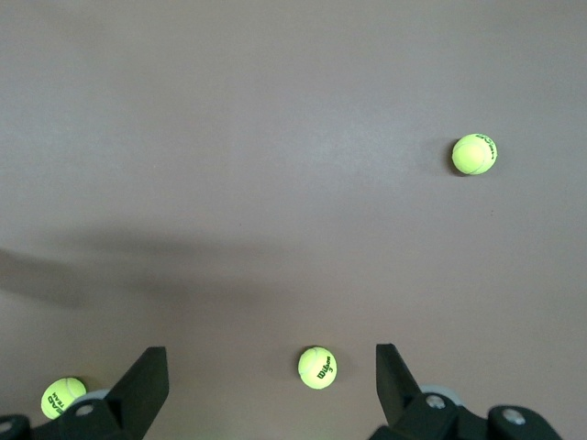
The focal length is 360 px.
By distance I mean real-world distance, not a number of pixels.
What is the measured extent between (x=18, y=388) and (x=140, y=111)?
0.579 meters

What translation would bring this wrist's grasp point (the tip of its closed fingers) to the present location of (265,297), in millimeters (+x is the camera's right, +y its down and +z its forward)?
(-45, 80, 489)

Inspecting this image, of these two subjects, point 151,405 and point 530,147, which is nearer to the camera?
point 151,405

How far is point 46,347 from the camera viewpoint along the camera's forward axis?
26.29 inches

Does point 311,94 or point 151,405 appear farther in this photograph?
point 311,94

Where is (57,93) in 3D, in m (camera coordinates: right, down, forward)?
(-0.420, -0.225, 0.619)

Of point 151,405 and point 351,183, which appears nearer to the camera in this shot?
point 151,405

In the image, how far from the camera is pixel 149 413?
0.130 metres

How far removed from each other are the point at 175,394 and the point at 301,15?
729 mm

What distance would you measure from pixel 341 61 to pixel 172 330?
0.572m

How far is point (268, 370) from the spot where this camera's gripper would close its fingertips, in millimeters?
552

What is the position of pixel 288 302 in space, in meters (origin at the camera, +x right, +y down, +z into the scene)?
(-0.014, 0.148, 0.653)

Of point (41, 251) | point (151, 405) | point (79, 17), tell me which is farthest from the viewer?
point (41, 251)

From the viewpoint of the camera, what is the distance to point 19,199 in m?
0.639

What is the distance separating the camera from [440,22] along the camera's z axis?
599 millimetres

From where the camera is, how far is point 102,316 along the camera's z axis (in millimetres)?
661

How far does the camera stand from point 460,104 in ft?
2.010

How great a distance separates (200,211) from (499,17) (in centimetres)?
61.4

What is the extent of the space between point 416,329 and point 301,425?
28.9cm

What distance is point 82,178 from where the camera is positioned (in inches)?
24.97

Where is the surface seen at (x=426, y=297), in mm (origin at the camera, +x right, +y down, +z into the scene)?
(241, 140, 649)

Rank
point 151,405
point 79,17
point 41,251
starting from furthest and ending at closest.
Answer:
point 41,251 > point 79,17 > point 151,405

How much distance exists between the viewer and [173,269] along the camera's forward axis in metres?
0.649

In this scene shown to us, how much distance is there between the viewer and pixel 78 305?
0.659 metres

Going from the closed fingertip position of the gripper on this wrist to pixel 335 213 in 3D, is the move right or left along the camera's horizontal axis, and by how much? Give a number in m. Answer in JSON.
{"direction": "right", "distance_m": 0.081}

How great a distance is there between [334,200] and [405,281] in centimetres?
19.9

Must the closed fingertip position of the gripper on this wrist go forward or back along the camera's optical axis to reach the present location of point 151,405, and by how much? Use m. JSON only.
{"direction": "back", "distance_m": 0.026}
